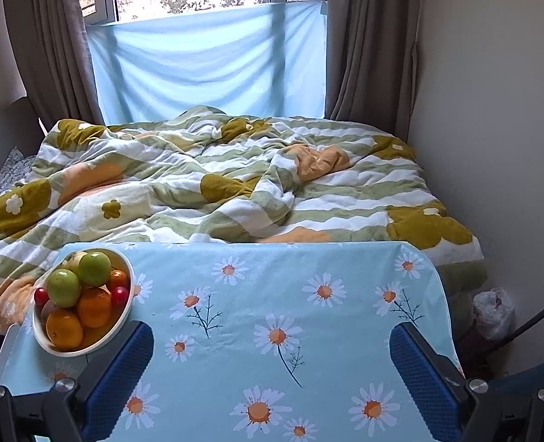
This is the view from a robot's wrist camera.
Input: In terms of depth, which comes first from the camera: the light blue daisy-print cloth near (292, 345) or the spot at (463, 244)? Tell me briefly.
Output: The light blue daisy-print cloth near (292, 345) sits closer.
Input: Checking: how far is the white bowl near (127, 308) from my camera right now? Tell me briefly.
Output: 32.9 centimeters.
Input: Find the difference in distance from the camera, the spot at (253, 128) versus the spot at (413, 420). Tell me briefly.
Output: 97.4 centimeters more distance.
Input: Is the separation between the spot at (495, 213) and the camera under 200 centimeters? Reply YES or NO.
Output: YES
